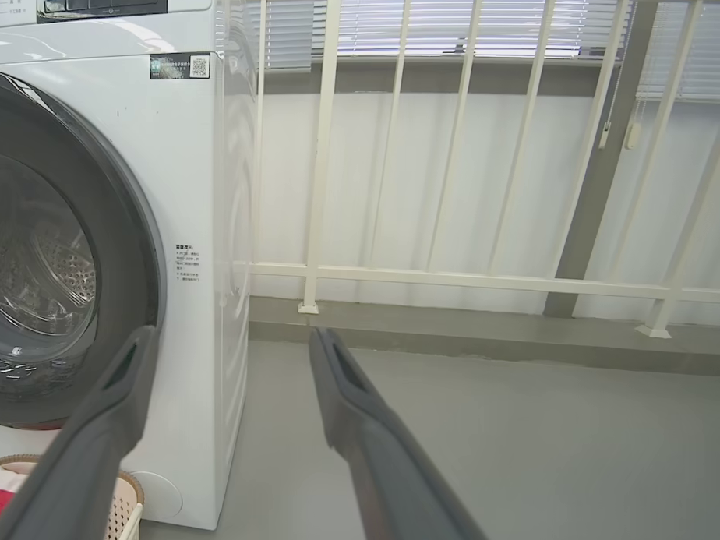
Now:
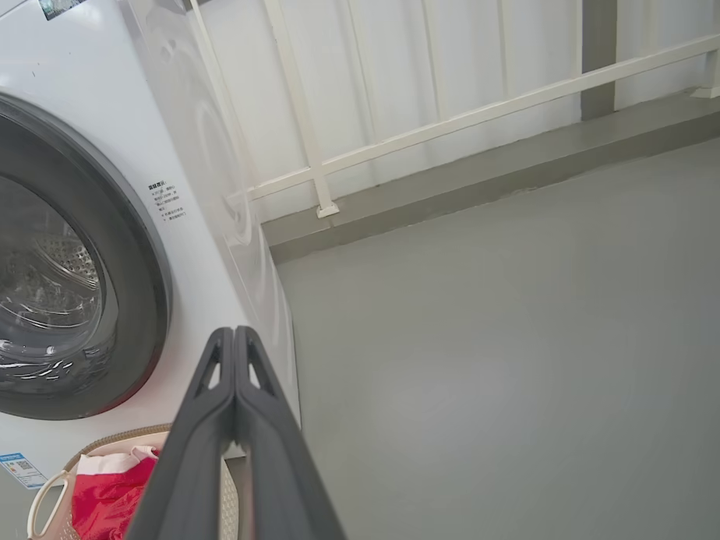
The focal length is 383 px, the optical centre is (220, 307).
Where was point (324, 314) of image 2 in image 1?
[276, 403]
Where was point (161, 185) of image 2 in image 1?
[188, 248]
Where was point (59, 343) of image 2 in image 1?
[29, 346]
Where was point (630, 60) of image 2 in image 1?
[595, 282]
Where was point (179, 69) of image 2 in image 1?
[236, 154]
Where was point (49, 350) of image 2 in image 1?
[15, 350]
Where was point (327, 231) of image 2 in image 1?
[302, 327]
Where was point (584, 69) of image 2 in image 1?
[557, 275]
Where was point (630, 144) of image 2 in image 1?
[576, 351]
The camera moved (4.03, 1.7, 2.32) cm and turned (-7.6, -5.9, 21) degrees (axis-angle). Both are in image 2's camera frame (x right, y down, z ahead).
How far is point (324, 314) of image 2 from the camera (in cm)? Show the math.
Match in image 1: (276, 403)
Lens distortion: small
With the camera's turn undone = (276, 403) rotated by (7.6, 5.9, -21) degrees = (337, 320)
Shift in x = 337 − 324 = 13 px
Pixels from centre = 337 − 220 = 117 px
Depth = (focal length × move right − pixels from centre × move ahead) ÷ shift = (383 × 4.03 − 117 × 2.32) ÷ 13 = (1543.49 − 271.44) ÷ 13 = 1272.05 ÷ 13 = 97.8 cm
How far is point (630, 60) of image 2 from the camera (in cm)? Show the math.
Match in image 1: (595, 282)
Lens distortion: too large to triangulate
Depth ≈ 109.8 cm
